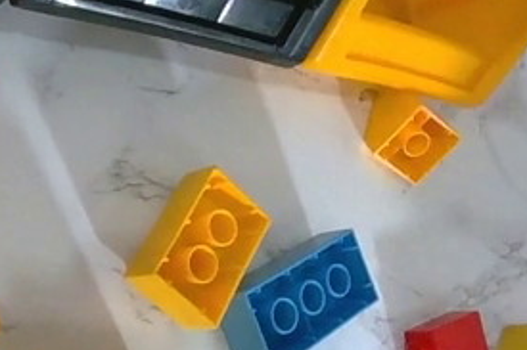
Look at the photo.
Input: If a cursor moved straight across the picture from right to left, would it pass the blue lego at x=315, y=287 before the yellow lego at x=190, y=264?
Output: Yes.
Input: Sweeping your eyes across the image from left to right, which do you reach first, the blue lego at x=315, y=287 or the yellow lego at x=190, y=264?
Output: The yellow lego.
